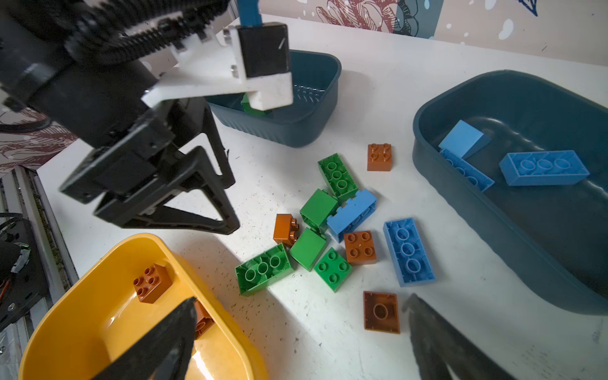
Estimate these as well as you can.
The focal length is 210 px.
Q1. From the hand camera, give the yellow tray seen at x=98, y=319's vertical offset from the gripper centerline. Give it in inches.
A1. down 6.8in

Q2. I need to line up with the yellow tray. How far sideways (inches)?
A2. left 10.0in

Q3. How much reach is still needed along the approach axis to get level with the brown lego seen at x=381, y=307 (inches)?
A3. about 3.0in

Q4. In which direction and by how much should the end effector translate sideways to align with the green studded square seen at x=309, y=246 (inches)?
A4. right 0.4in

Q5. Check the distance from my fingertips to the green brick seen at x=332, y=267. Give it in inches.
A5. about 6.0in

